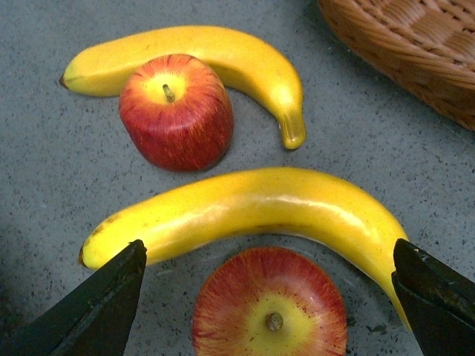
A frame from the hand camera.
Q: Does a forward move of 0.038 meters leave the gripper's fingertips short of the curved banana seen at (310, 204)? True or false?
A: True
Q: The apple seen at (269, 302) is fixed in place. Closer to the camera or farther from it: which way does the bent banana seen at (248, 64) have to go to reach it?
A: closer
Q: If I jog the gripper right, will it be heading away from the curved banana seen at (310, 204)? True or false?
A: False
